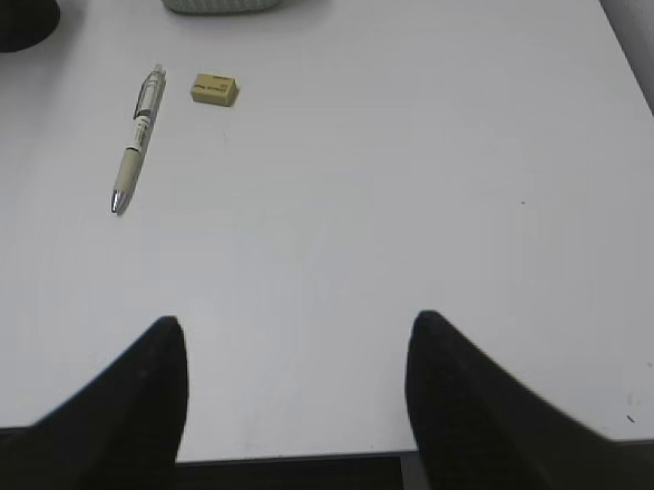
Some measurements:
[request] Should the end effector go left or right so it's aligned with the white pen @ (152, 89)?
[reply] left
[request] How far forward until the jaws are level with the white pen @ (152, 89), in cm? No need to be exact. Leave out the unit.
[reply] 36
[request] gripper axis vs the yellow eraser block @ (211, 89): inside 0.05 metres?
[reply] no
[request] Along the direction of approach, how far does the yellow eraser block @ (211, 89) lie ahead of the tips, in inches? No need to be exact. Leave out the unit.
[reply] 13
